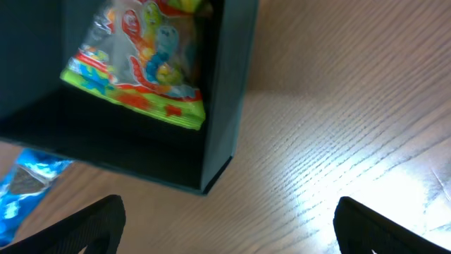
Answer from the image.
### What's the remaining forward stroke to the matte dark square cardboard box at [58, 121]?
About 148mm, forward only.

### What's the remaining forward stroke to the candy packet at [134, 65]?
About 103mm, forward only.

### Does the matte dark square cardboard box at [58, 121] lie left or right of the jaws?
From what I can see, left.

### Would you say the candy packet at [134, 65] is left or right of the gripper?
Left!

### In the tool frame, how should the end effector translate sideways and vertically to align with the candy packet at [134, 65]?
Move 69mm left and 38mm up.

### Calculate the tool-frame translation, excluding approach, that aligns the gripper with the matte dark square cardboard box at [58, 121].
The gripper should go 179mm left and 28mm down.

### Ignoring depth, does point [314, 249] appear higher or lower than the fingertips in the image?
In the image, point [314, 249] appears lower than the fingertips.

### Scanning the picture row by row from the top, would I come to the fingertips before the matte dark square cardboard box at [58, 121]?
No.

